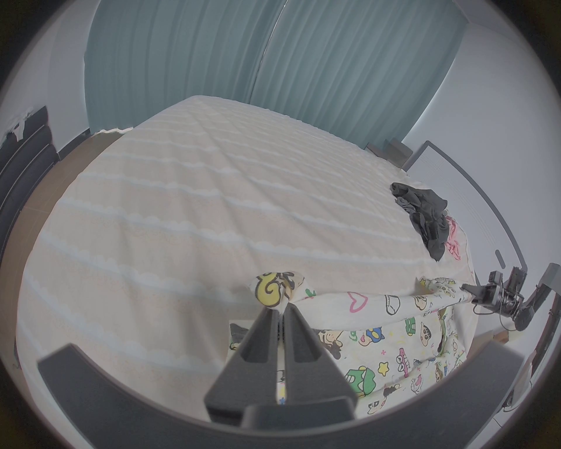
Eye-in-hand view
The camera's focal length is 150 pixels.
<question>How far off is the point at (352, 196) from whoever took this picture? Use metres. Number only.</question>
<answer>0.416</answer>
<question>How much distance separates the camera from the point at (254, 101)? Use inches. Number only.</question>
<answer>38.2</answer>
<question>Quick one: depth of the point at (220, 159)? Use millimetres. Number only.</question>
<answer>307</answer>
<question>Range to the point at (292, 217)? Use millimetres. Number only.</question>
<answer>266</answer>
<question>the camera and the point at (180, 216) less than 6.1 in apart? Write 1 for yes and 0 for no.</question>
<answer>0</answer>
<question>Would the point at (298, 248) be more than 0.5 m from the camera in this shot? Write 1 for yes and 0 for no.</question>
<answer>0</answer>
